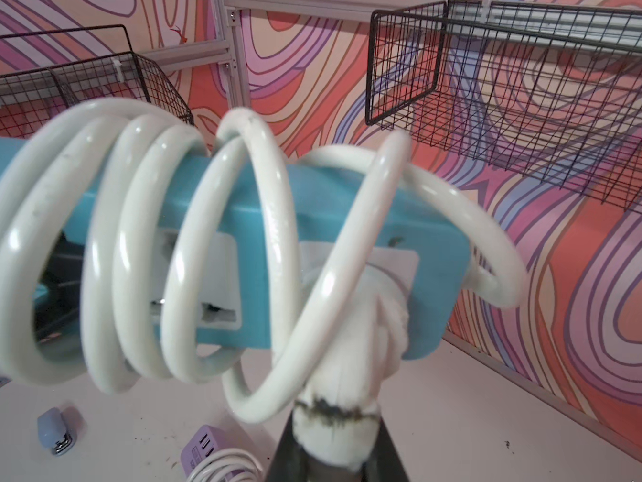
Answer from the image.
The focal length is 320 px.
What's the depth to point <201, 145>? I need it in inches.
about 4 inches
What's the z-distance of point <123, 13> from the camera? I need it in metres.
about 0.50 metres
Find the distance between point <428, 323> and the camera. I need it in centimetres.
about 10 centimetres
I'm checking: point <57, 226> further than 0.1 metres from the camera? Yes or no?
no
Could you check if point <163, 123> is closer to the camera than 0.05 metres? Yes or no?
no
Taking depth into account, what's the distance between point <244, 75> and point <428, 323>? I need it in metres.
about 0.69 metres
